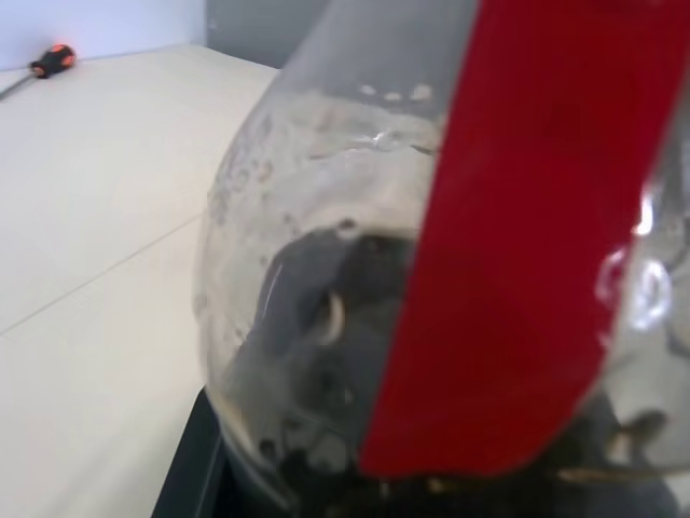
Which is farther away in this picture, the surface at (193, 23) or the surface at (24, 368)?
the surface at (193, 23)
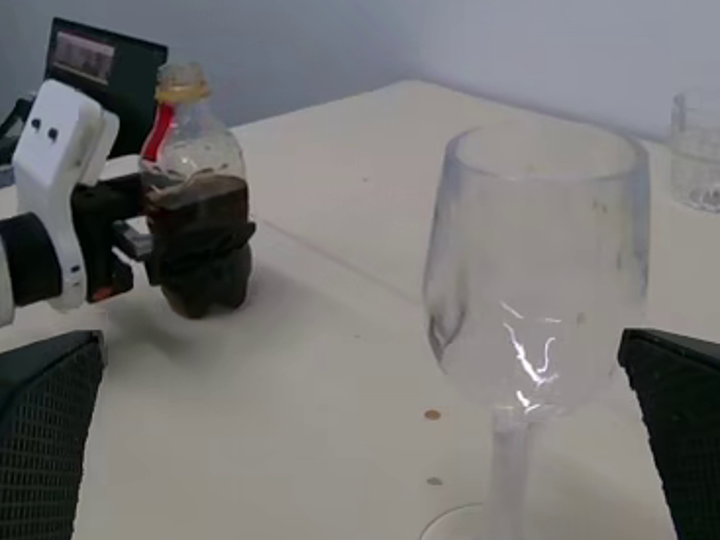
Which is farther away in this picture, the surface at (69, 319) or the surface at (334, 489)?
the surface at (69, 319)
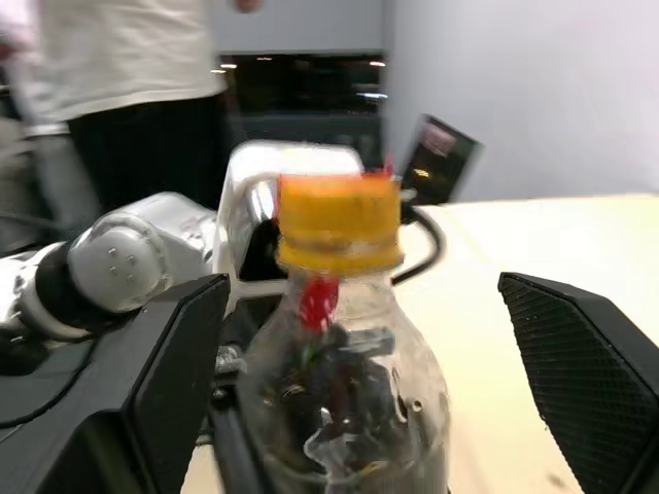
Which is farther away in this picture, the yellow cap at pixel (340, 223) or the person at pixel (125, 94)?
the person
